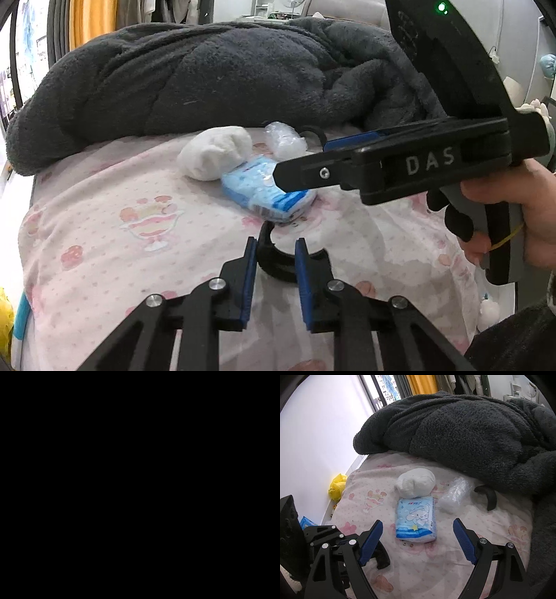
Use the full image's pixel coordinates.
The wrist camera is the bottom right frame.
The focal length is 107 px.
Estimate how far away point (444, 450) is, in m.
0.190
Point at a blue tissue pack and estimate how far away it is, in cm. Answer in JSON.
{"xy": [416, 519], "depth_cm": 14.8}
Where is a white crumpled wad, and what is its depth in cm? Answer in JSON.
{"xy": [415, 482], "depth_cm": 16.7}
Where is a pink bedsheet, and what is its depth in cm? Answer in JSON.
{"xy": [478, 525], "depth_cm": 13.3}
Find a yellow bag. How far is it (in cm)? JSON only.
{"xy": [337, 487], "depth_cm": 86.1}
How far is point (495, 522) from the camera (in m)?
0.126
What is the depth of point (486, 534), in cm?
12.0
